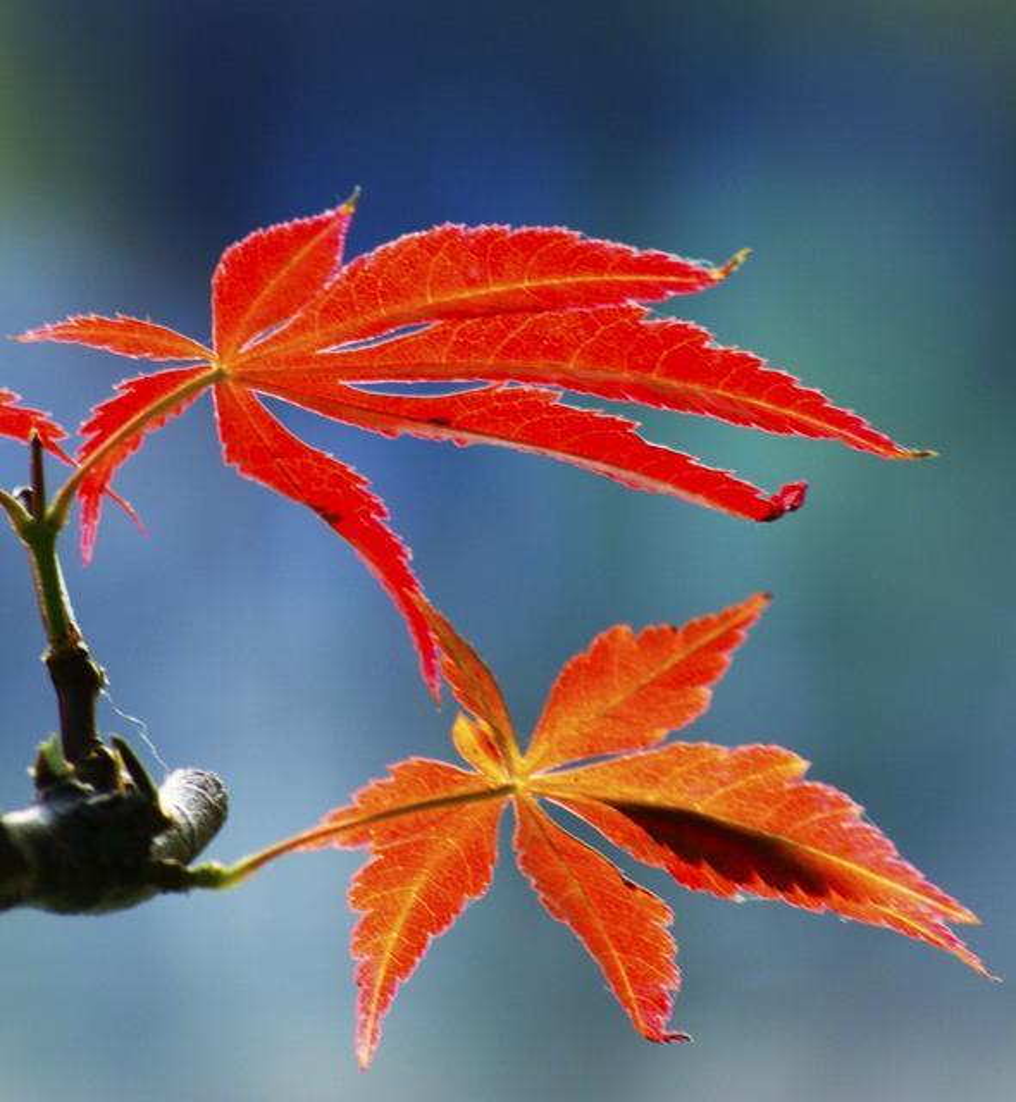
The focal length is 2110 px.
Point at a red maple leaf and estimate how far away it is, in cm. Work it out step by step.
Pixel: (448, 338)
Edges: (21, 338), (916, 455)
Span in the image = √((916 − 21)² + (455 − 338)²) = 903 px
Physical span ≈ 7.0 cm
Distance = focal length × physical span ÷ span in the image = 2110 × 7.0 ÷ 903 = 16.4 cm
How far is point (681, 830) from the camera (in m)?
0.16
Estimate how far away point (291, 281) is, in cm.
16.6
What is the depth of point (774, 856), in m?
0.16
